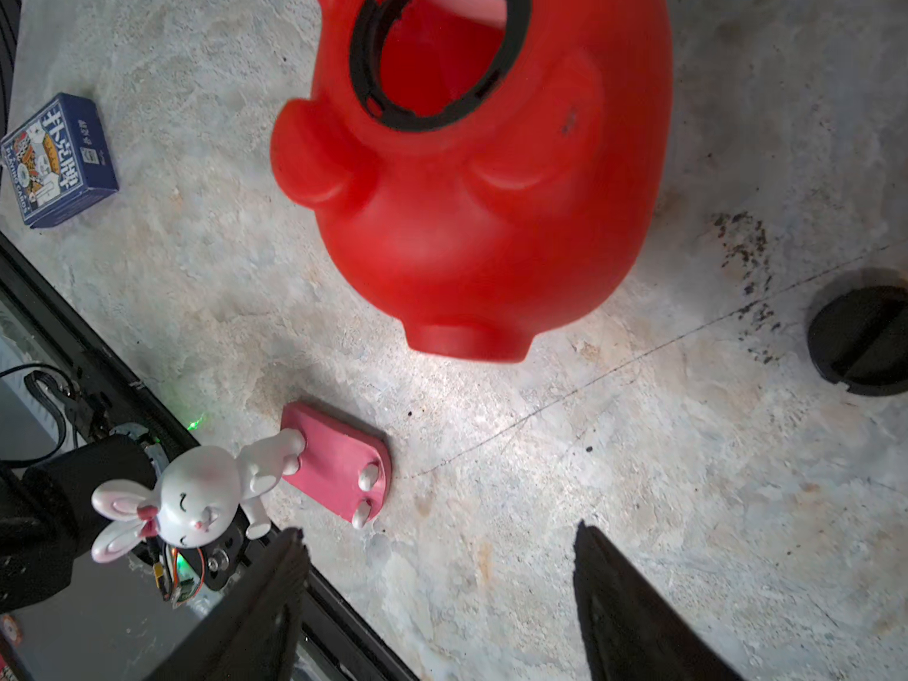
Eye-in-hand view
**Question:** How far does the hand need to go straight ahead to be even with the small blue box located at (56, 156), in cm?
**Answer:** 23.1

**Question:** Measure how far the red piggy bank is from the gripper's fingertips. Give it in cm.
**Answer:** 8.6

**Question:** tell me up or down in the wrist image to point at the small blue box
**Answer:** up

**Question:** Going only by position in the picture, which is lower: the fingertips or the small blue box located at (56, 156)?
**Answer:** the fingertips

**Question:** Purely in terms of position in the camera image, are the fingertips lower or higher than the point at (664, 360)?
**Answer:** lower

